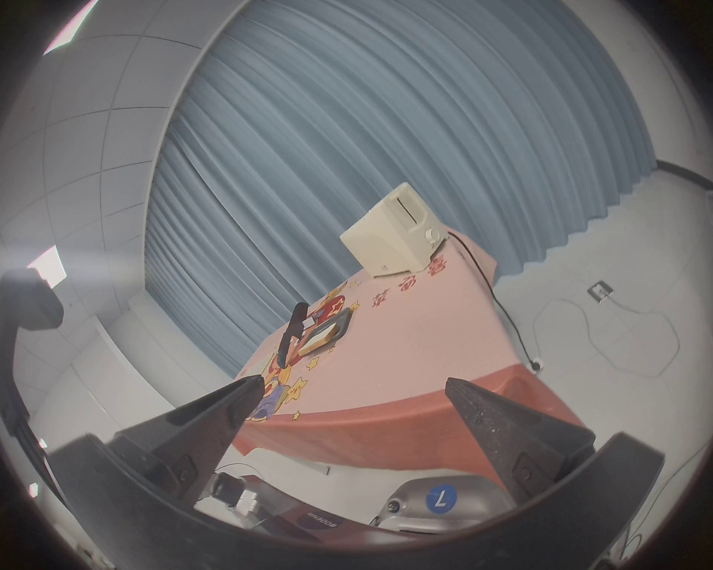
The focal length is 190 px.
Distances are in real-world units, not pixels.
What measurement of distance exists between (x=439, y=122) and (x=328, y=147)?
611mm

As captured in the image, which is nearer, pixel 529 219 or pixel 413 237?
pixel 413 237

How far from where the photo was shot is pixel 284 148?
979mm

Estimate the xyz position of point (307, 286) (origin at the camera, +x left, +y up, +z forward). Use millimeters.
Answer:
(380, -12, 1470)

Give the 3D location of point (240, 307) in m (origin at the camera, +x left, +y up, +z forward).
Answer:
(1.224, -0.237, 1.845)

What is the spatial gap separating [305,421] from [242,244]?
152.5 centimetres

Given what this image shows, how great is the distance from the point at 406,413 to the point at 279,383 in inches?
14.70

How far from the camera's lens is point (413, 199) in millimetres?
381

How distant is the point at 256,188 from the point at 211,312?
1.811 metres

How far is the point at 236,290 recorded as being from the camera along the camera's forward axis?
172.8 cm

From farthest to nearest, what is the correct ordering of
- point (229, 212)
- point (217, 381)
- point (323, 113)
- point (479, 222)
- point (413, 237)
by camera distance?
point (217, 381) → point (229, 212) → point (479, 222) → point (323, 113) → point (413, 237)

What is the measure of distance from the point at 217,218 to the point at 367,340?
168.7cm

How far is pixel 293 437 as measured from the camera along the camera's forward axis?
0.293 meters

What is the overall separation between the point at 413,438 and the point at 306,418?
0.172 meters

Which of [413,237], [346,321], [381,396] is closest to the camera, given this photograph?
[381,396]

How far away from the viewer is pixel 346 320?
17.07 inches

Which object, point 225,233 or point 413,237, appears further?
point 225,233

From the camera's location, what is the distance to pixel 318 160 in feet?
3.228

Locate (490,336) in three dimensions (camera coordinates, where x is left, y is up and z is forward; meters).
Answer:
(-0.139, -0.054, 0.172)

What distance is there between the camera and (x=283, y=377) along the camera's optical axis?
0.446 metres

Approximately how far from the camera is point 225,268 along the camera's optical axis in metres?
1.613

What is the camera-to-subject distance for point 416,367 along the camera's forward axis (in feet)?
0.698

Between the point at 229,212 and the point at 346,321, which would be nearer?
the point at 346,321
